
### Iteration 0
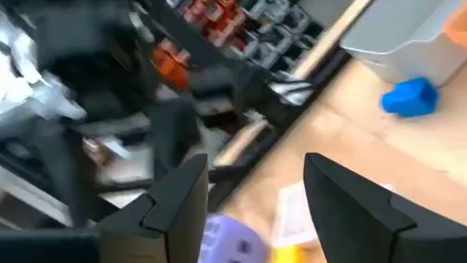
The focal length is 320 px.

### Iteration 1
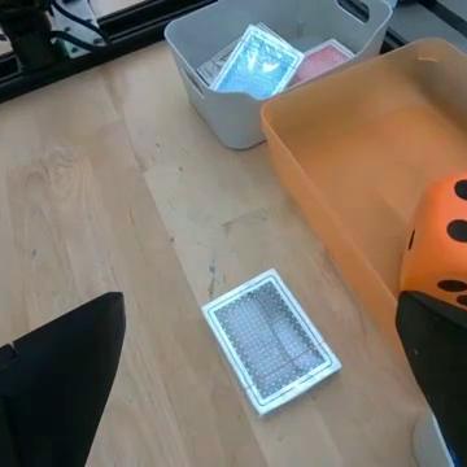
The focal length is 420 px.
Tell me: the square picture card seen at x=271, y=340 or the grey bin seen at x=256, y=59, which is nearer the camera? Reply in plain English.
The square picture card sits closer.
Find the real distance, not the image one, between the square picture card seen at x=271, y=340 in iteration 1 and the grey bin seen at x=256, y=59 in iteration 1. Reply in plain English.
Roughly 10.9 in.
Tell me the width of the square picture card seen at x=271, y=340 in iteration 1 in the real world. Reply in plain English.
Somewhere near 2.6 in.
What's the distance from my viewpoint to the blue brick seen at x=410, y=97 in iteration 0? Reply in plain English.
Around 14.3 in.
